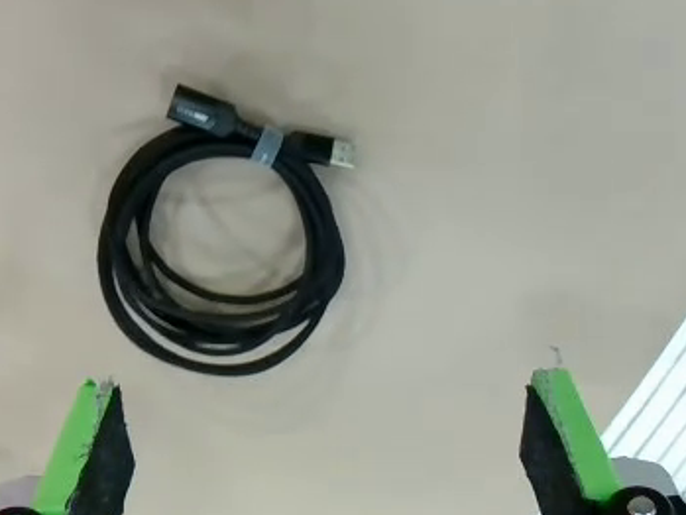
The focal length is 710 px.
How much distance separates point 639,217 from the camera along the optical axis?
387 millimetres

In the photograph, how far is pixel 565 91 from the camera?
1.187 ft

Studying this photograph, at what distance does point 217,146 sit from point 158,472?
0.205 metres

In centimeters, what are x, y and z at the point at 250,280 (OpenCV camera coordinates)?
(-4.9, 1.2, 37.8)

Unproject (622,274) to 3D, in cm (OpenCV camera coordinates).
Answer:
(16.4, 1.1, 39.7)

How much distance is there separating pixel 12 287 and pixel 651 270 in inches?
14.52

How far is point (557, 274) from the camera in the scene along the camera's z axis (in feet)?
1.288

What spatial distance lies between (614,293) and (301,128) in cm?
20.6

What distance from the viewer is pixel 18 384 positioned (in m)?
0.386

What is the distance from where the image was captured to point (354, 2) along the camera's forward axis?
33.9 cm

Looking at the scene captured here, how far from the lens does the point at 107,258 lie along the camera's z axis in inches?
13.08

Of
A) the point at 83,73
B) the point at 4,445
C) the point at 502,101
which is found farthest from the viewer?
the point at 4,445

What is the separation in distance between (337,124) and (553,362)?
19.0cm

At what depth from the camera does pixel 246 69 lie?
34.5 cm

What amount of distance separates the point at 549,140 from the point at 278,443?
231mm

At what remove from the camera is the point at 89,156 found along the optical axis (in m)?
0.351

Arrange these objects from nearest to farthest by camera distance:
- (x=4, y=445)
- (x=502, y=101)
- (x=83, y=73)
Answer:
(x=83, y=73), (x=502, y=101), (x=4, y=445)

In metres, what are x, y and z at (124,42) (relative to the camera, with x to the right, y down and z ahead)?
(-0.110, -0.107, 0.335)

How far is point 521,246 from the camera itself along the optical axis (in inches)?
15.20

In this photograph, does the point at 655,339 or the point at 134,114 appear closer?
the point at 134,114

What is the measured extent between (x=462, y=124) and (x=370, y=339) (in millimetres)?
127

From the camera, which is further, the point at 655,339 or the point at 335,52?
the point at 655,339

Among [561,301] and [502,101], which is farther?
[561,301]
